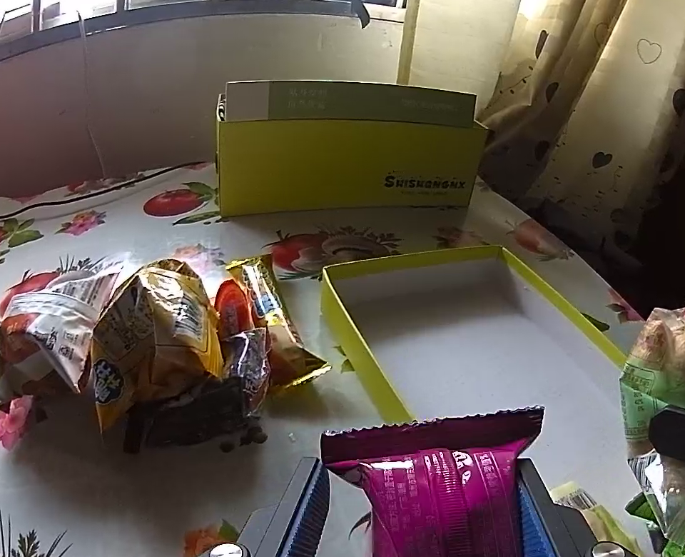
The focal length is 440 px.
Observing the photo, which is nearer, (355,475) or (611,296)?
(355,475)

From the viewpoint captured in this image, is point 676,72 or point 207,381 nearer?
point 207,381

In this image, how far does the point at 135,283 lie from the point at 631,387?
22.4cm

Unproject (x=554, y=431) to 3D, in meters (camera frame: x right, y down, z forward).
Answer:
(0.122, 0.087, 0.222)

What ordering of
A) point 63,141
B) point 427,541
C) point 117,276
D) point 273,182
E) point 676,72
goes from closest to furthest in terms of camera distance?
1. point 427,541
2. point 117,276
3. point 273,182
4. point 63,141
5. point 676,72

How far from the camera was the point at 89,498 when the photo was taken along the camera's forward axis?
0.17 m

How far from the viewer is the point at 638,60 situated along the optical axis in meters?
0.63

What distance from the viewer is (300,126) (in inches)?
15.22

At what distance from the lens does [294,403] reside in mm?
235

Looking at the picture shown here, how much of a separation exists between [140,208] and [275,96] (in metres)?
0.19

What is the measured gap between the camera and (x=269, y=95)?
0.36 metres

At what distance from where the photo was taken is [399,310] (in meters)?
0.30

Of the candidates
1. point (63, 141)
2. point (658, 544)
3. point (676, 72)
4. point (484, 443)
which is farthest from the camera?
point (676, 72)

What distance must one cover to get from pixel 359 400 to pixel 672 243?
0.93 meters

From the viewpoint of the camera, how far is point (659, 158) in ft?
2.39

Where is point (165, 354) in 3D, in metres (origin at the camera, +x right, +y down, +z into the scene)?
(-0.080, 0.031, 0.183)

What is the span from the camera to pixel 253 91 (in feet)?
1.18

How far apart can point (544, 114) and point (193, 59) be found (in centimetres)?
56.4

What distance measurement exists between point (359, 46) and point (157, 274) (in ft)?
1.88

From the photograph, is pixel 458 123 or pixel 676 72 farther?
pixel 676 72

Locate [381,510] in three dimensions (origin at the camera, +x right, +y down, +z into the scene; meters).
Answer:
(0.008, 0.054, 0.092)

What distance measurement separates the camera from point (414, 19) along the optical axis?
0.52 m

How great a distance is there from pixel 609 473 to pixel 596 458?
0.01m
